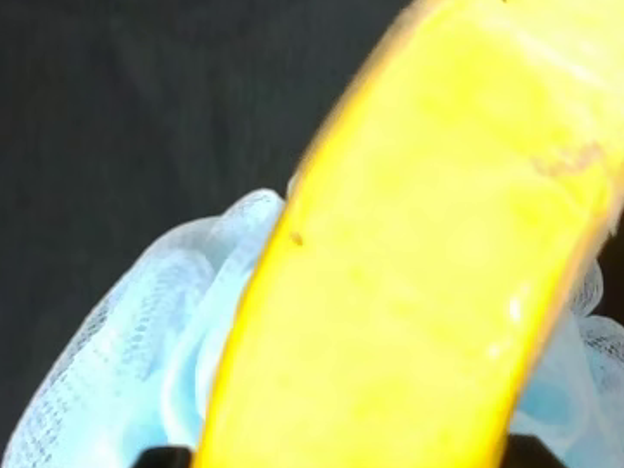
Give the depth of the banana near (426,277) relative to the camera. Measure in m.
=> 0.09 metres
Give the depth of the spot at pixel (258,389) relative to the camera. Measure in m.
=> 0.09 metres
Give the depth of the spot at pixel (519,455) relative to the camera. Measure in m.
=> 0.10 metres
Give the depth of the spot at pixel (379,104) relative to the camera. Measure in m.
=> 0.09 metres
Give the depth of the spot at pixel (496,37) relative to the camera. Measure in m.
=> 0.09 metres
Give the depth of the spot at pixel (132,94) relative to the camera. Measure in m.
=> 0.30 metres
